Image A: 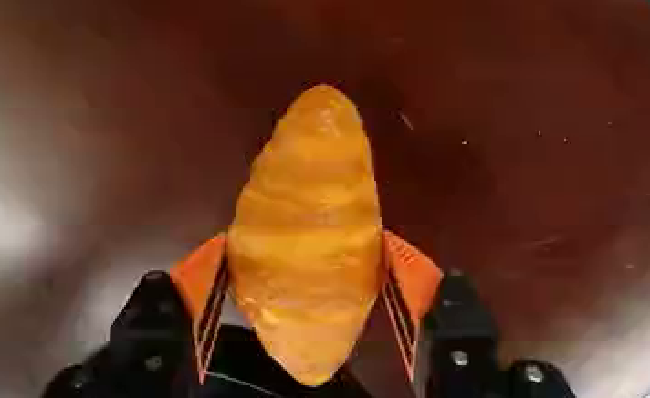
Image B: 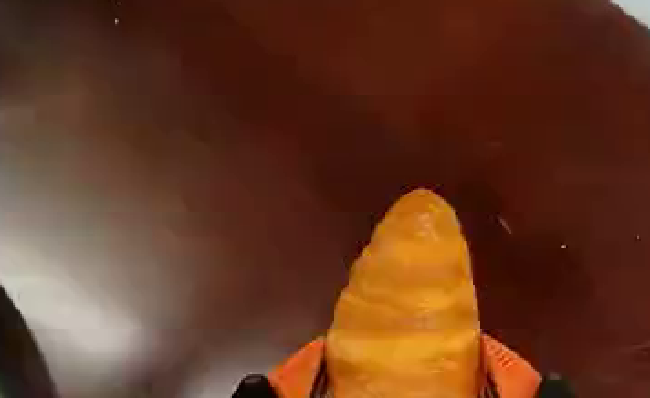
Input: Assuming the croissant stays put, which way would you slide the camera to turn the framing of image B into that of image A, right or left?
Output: Right.
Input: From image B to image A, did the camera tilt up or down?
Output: Down.
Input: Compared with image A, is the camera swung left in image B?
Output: Yes.
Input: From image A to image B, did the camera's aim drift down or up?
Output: Up.
